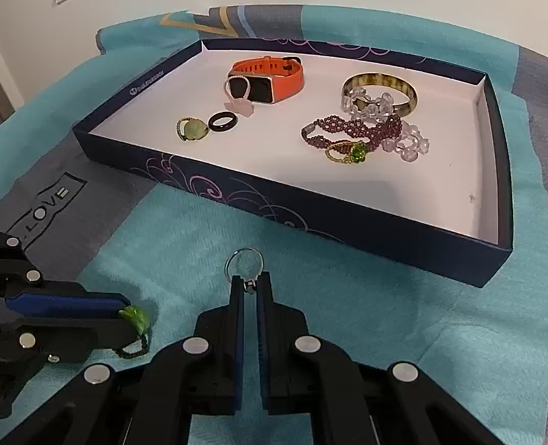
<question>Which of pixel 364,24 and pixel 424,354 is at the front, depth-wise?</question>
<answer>pixel 424,354</answer>
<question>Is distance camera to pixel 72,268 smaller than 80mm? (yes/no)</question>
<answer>no</answer>
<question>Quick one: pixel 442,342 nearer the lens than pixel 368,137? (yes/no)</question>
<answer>yes</answer>
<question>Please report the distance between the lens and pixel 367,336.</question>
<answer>122mm</answer>
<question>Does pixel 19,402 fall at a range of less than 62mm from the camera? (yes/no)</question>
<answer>no</answer>
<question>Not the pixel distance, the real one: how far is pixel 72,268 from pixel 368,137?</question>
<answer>208mm</answer>
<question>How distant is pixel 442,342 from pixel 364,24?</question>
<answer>320mm</answer>
